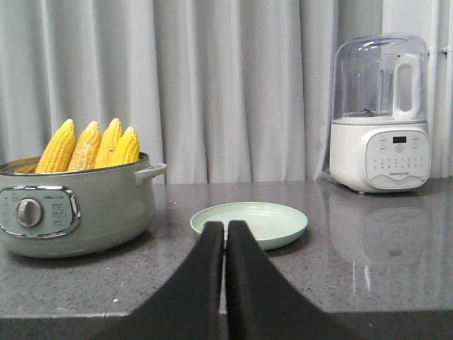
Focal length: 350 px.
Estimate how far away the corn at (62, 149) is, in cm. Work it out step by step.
True size ≈ 4.4 cm
Edges: (48, 143), (71, 153)
Apparent size = √((71 − 48)² + (153 − 143)²) = 25 px
Distance from the camera = focal length × true size / apparent size = 350 × 4.4 / 25 = 61.6 cm
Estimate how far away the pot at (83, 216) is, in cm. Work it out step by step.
True size ≈ 12.0 cm
Edges: (81, 170), (85, 253)
Apparent size = √((85 − 81)² + (253 − 170)²) = 83 px
Distance from the camera = focal length × true size / apparent size = 350 × 12.0 / 83 = 50.6 cm
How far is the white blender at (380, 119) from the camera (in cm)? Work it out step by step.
True size ≈ 35.4 cm
Edges: (380, 35), (380, 192)
Apparent size = 192 − 35 = 157 px
Distance from the camera = focal length × true size / apparent size = 350 × 35.4 / 157 = 78.9 cm
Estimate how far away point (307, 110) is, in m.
0.99
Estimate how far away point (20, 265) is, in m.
0.52
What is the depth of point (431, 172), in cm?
99.3
